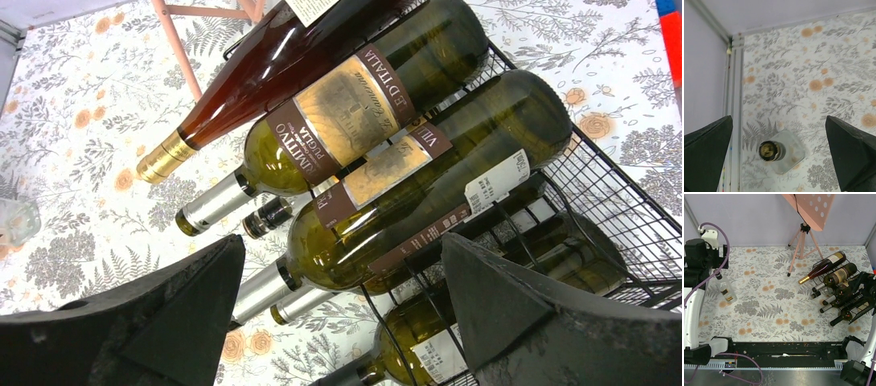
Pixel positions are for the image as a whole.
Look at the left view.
Input: left/right distance from the fingertips to the rack at (628,217)
Output: 27.3 cm to the right
Input: Looking at the gripper, is the green bottle at (418,184) off to its left or its right?
Output: right
Input: Distance of the green bottle at (418,184) from the lens?
Output: 22.7 cm
